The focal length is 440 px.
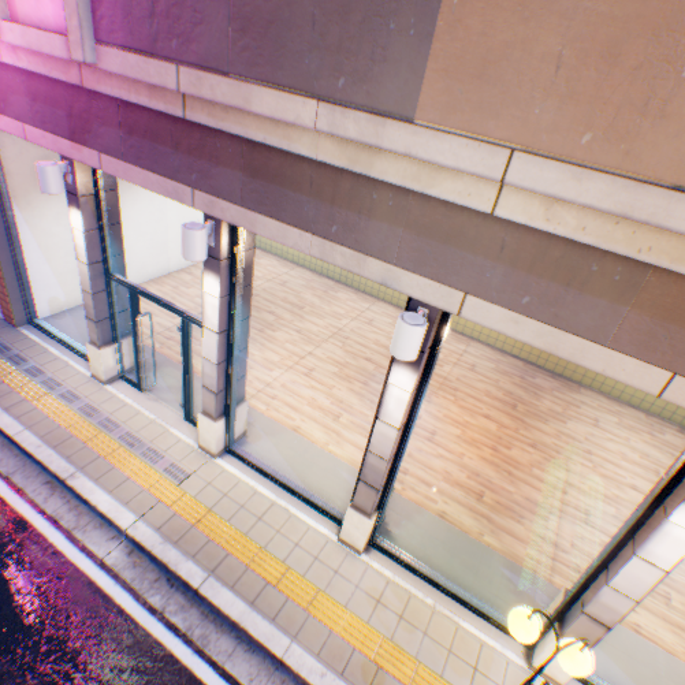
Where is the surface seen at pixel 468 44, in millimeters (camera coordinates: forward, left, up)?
(3075, -909, 2158)

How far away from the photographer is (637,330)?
3.51 m

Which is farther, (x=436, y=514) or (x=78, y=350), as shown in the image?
(x=78, y=350)

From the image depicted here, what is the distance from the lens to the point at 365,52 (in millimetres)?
3448

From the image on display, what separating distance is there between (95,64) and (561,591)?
340 inches

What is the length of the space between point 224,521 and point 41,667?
248cm

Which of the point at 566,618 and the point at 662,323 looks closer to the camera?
the point at 662,323

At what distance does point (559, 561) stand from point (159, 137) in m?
8.48

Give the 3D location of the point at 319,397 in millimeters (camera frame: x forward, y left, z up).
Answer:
(9360, 493, -1147)

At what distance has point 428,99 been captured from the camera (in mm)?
3361

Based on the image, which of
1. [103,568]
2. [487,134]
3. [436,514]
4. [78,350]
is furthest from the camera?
[78,350]

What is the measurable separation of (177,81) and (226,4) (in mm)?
986

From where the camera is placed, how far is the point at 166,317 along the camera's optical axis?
1080 cm

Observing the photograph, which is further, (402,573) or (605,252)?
(402,573)

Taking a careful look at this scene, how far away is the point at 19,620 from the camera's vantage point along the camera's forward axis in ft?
17.9

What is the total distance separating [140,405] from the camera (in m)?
8.30

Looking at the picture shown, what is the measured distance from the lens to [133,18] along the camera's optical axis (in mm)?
4440

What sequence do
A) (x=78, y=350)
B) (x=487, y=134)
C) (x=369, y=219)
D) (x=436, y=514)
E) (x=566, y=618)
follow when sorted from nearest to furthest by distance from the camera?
(x=487, y=134) < (x=369, y=219) < (x=566, y=618) < (x=436, y=514) < (x=78, y=350)

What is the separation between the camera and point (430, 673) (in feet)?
18.2

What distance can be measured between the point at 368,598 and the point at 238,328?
4208 mm

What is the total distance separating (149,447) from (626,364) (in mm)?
7060

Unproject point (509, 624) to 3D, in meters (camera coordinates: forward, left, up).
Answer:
(4.17, -1.55, -2.60)

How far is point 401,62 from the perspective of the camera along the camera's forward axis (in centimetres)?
335
